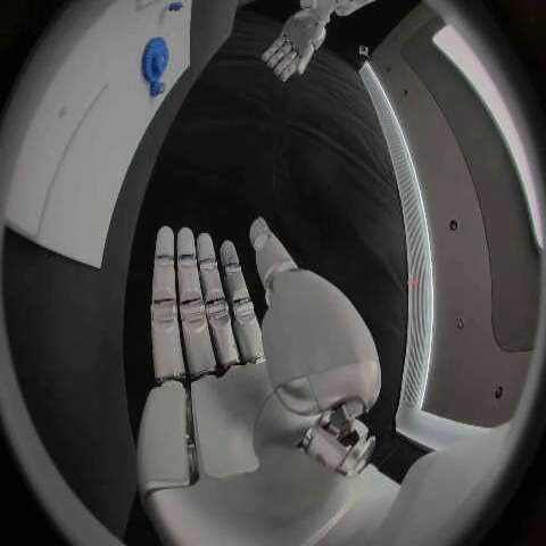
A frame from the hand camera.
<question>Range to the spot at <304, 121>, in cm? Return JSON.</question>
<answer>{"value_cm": 85.1}</answer>
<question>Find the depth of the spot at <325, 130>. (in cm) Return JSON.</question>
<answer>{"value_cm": 89.5}</answer>
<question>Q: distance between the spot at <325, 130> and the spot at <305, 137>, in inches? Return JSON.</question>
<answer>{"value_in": 9.3}</answer>
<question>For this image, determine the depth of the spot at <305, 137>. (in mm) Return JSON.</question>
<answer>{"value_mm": 830}</answer>
